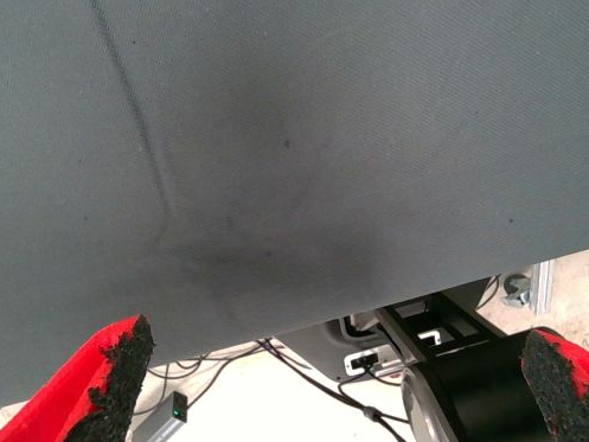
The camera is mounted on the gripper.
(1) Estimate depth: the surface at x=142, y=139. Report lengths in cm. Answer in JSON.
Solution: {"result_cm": 15.0}
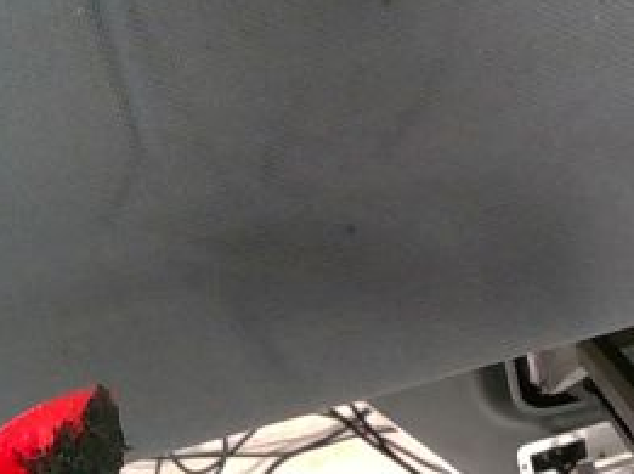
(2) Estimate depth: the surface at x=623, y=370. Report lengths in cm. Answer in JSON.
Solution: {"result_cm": 67.3}
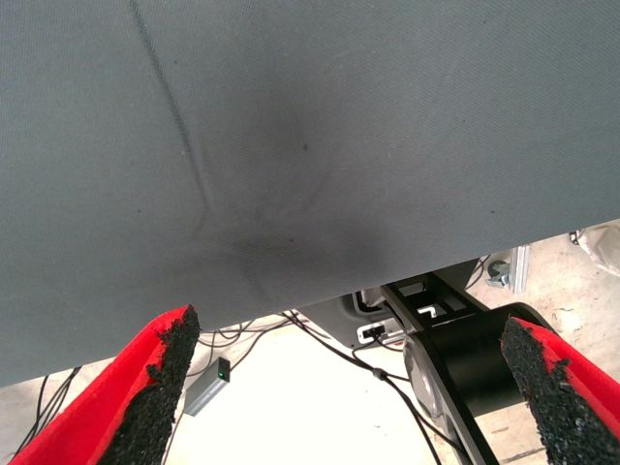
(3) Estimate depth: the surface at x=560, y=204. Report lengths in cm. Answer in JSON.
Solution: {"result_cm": 18.7}
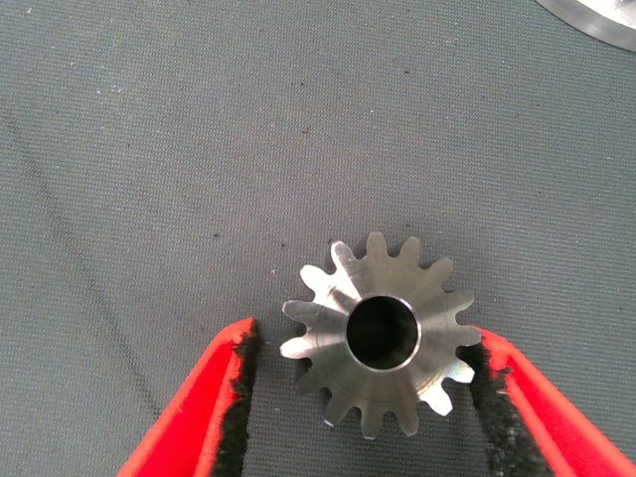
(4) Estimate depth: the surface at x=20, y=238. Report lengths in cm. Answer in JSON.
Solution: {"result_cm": 10.2}
